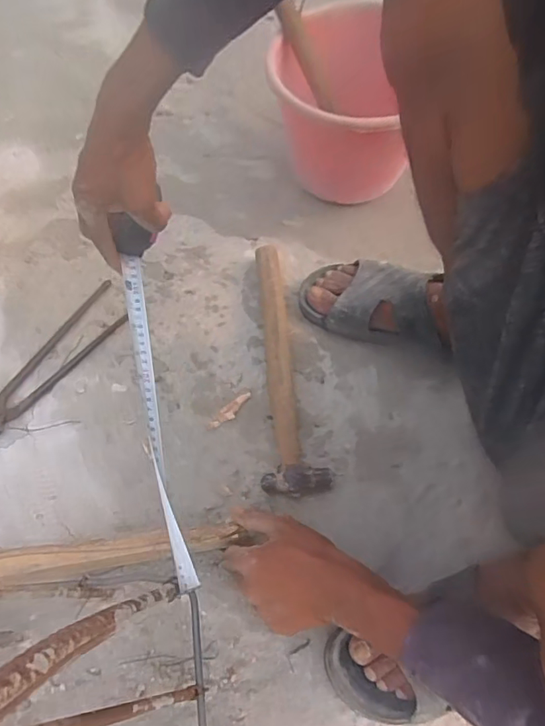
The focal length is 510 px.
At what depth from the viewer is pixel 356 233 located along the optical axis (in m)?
0.754

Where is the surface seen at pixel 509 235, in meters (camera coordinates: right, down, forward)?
(0.144, -0.076, 0.334)

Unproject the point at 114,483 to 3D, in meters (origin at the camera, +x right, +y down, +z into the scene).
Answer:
(-0.178, 0.137, 0.547)

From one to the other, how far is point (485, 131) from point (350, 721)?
0.496m

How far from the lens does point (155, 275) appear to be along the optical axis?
688 millimetres

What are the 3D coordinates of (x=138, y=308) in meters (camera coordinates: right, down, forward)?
(-0.136, -0.053, 0.508)

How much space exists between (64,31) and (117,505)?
85.5 centimetres

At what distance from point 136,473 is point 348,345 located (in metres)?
0.310

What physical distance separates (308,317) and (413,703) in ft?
1.471

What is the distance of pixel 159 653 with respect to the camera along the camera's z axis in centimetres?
46.8

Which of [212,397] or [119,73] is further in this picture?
[212,397]

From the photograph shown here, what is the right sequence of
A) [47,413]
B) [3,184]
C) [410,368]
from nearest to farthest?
[47,413] → [410,368] → [3,184]

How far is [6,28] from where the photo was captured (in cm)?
89.6

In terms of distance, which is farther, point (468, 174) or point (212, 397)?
point (212, 397)

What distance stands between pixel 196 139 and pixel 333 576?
2.259ft

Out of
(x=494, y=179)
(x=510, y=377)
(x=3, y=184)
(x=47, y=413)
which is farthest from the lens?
(x=3, y=184)

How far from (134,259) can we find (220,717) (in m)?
0.462

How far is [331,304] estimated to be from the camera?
0.650 m

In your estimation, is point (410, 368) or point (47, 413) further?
point (410, 368)

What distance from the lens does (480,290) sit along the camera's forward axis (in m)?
0.385

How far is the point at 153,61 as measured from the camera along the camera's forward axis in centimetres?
40.7

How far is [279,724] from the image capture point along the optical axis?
0.452 meters

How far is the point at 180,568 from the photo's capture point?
39.7 cm
